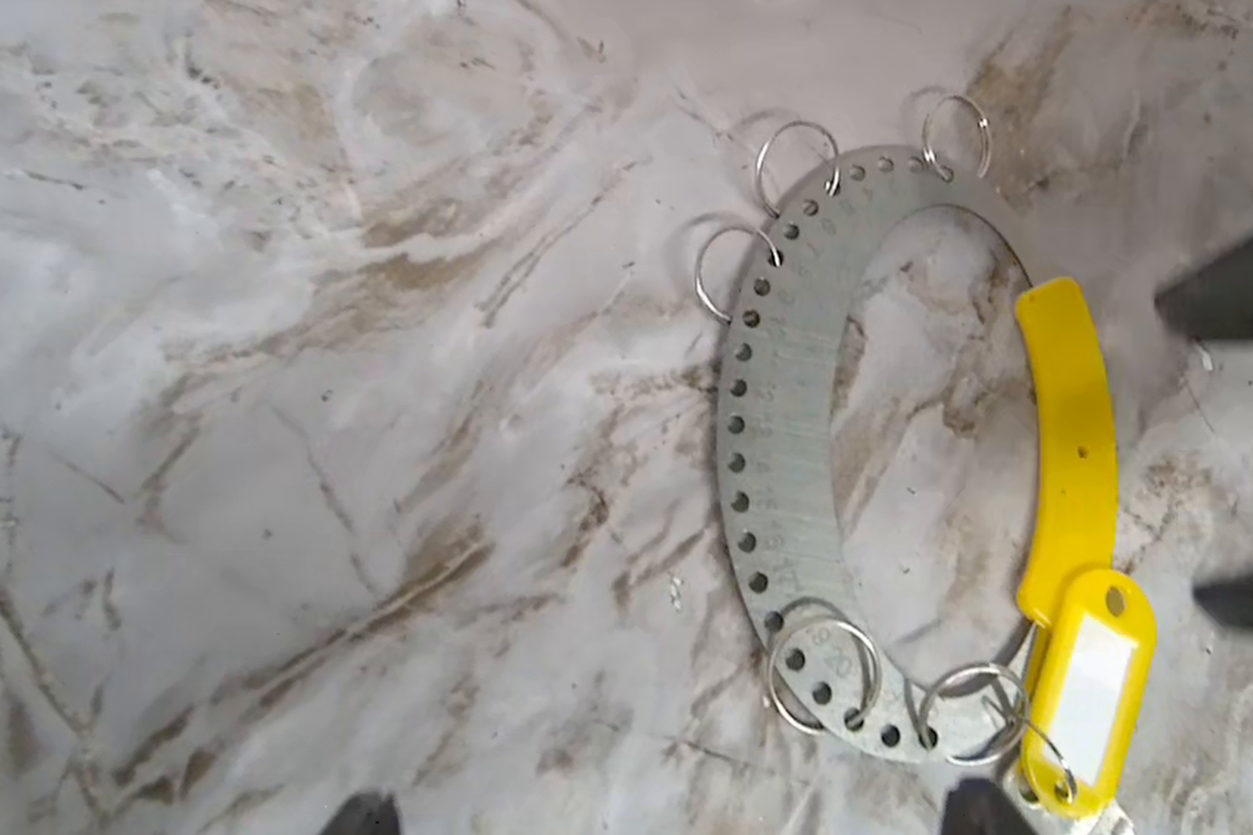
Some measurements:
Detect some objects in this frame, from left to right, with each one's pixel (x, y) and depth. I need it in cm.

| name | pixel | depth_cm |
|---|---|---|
| gray curved key holder | [792, 296] | 23.7 |
| yellow key tag | [1094, 660] | 21.2 |

